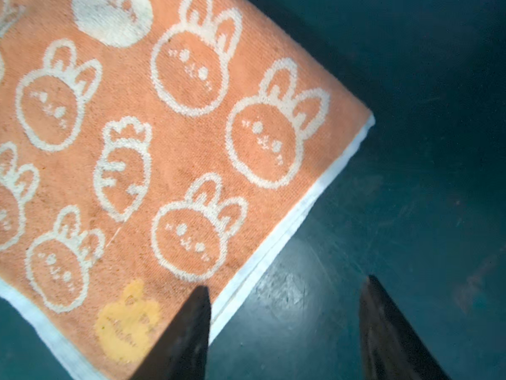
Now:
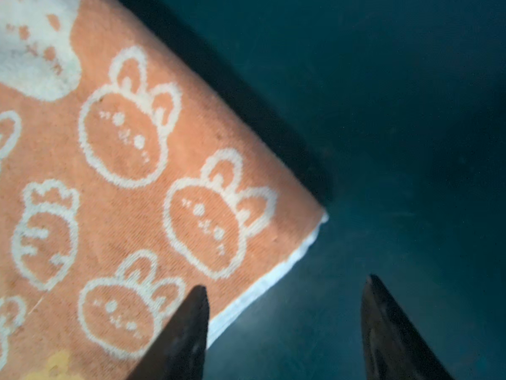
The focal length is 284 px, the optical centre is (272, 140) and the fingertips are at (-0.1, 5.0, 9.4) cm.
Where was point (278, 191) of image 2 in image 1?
[330, 91]
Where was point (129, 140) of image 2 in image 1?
[194, 73]
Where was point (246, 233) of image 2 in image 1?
[303, 136]
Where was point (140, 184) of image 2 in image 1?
[205, 111]
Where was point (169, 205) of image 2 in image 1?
[230, 128]
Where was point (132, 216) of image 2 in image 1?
[198, 142]
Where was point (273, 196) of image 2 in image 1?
[326, 96]
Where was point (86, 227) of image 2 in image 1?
[157, 157]
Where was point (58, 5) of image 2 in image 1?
out of view
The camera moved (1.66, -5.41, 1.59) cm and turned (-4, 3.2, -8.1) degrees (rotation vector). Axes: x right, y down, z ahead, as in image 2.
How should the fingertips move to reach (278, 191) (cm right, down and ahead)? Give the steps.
Match in image 1: (330, 91)
Lens distortion: small
Corrected for the turn = (330, 91) rotated by (4, -3.2, 8.1) degrees = (322, 79)
Shift in y = 79 − 191 = -112 px
Pixels from centre = 79 − 140 = -61 px
Depth = (focal length × move down − pixels from centre × move ahead) / shift = (284 × (-5.41) − (-61) × 1.59) / (-112) = (-1536.44 − (-96.99)) / (-112) = -1439.45 / (-112) = 12.9 cm
Right of the camera = (x − centre x) × depth / focal length = (278 − 272) × 12.9 / 284 = 0.3 cm
Down from the camera = (y − centre y) × depth / focal length = (191 − 140) × 12.9 / 284 = 2.3 cm
From the fingertips = (right, down, depth) − fingertips = (0.3, 2.3, 12.9) − (-0.1, 5.0, 9.4) = (0.4, -2.7, 3.5) cm
Between the fingers? no
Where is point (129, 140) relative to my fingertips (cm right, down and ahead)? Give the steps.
Match in image 1: (194, 73)
Lens distortion: small
Corrected for the turn = (194, 73) rotated by (4, -3.2, 8.1) degrees = (187, 38)
Shift in y = 38 − 140 = -102 px
Pixels from centre = 38 − 140 = -102 px
Depth = (focal length × move down − pixels from centre × move ahead) / shift = (284 × (-5.41) − (-102) × 1.59) / (-102) = (-1536.44 − (-162.18)) / (-102) = -1374.26 / (-102) = 13.5 cm
Right of the camera = (x − centre x) × depth / focal length = (129 − 272) × 13.5 / 284 = -6.8 cm
Down from the camera = (y − centre y) × depth / focal length = (140 − 140) × 13.5 / 284 = 0.0 cm
From the fingertips = (right, down, depth) − fingertips = (-6.8, 0.0, 13.5) − (-0.1, 5.0, 9.4) = (-6.7, -5.0, 4.1) cm
Between the fingers? no
